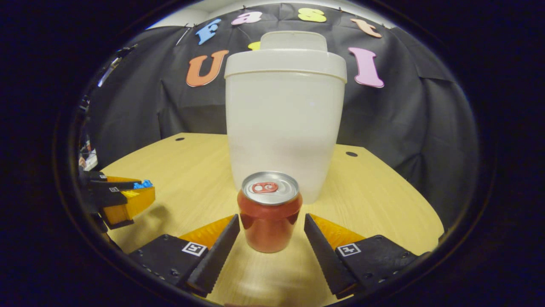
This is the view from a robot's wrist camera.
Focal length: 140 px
Pixel 374,136 or pixel 374,173: which one is nearer the camera? Reply in plain English.
Looks like pixel 374,173.
If you measured from the camera, would pixel 176,125 or pixel 210,250 be closer? Reply in plain English.
Pretty sure it's pixel 210,250.
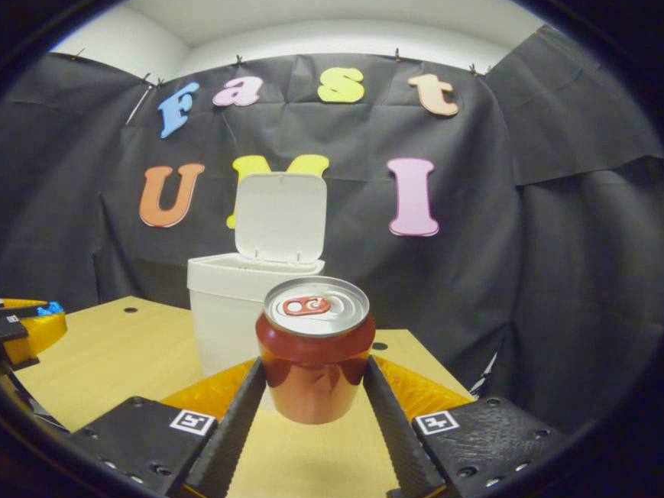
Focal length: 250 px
Pixel 306,289 or pixel 364,216: which one is nearer the camera? Reply in plain English.
Looks like pixel 306,289.
If you measured from the camera, would pixel 263,191 or pixel 322,81 be closer? Reply in plain English.
Pretty sure it's pixel 263,191.
